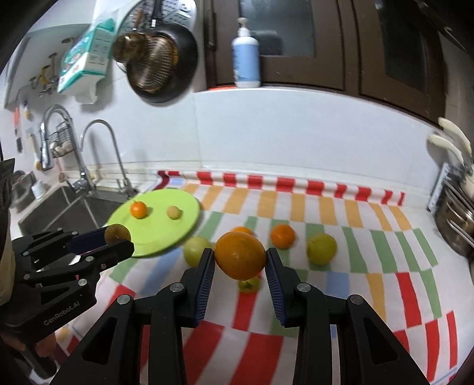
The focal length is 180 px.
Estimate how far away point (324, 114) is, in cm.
33.8
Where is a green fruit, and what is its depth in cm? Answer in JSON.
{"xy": [195, 250], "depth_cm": 25.5}
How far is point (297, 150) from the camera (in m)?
0.405
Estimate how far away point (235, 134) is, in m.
0.420
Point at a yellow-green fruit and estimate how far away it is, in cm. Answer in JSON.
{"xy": [321, 248], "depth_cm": 24.1}
